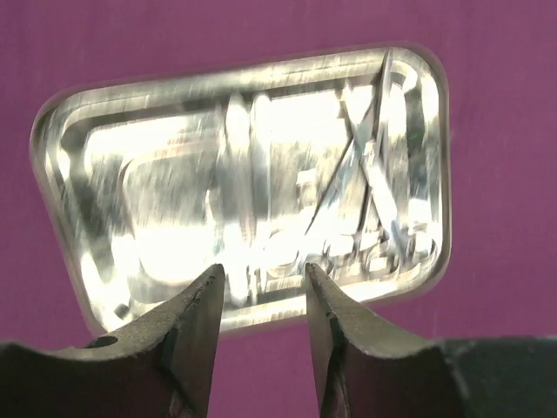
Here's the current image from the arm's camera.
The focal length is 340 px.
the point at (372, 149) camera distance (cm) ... 21.7
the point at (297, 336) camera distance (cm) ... 24.7
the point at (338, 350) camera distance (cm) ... 6.9
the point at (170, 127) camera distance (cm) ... 20.2
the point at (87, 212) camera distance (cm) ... 20.9
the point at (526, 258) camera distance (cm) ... 25.4
